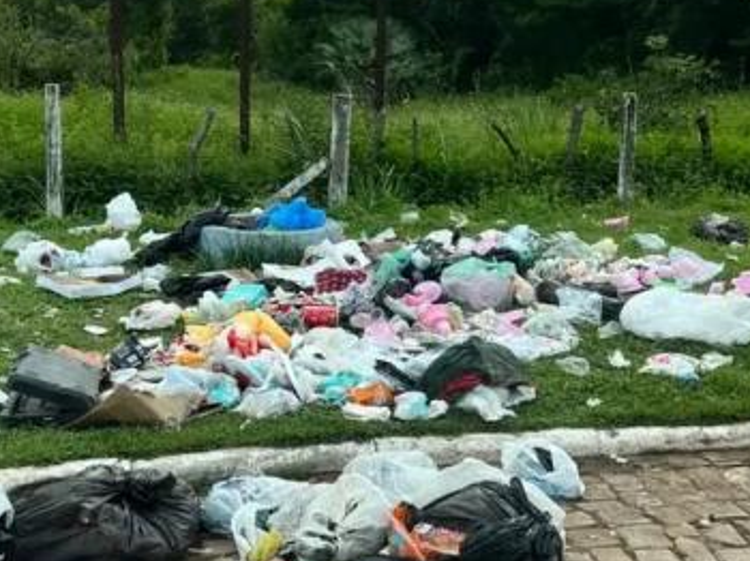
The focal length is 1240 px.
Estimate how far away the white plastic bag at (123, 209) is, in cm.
966.4
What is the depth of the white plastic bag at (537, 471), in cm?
491.8
